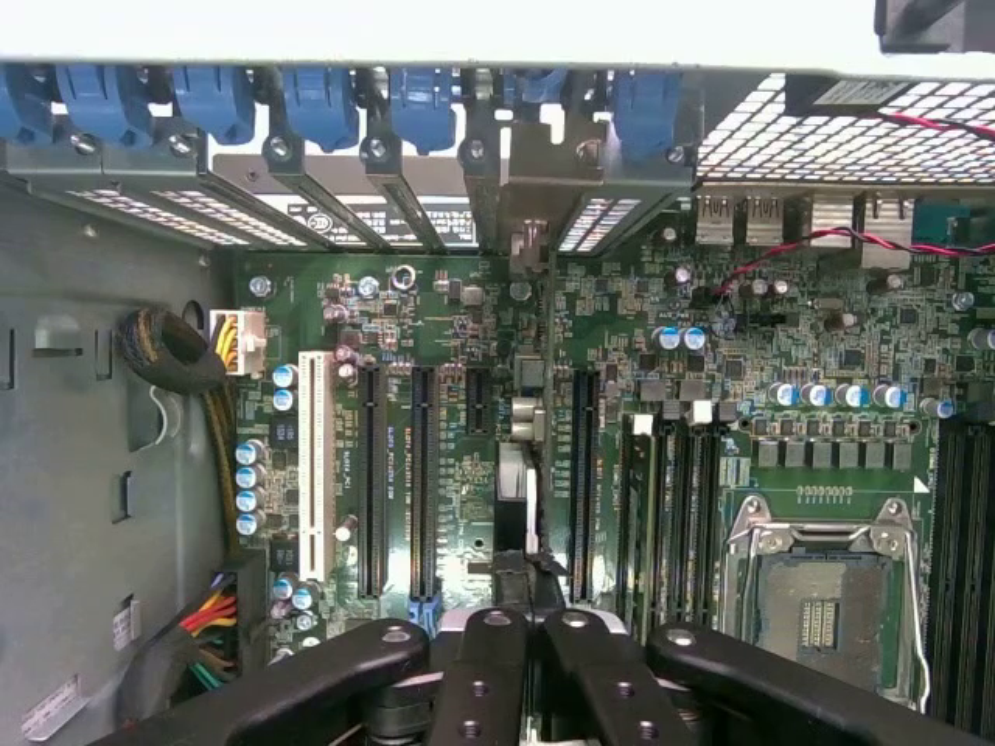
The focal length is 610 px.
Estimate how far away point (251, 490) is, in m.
0.23
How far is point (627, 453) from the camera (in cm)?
23.7
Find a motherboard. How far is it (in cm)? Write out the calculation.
Pixel: (709, 434)
Edges: (239, 423), (938, 477)
Size in the image = √((938 − 239)² + (477 − 423)²) = 701 px
Actual size ≈ 27.3 cm
Distance = focal length × actual size ÷ size in the image = 610 × 27.3 ÷ 701 = 23.8 cm
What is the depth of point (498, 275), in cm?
23.4
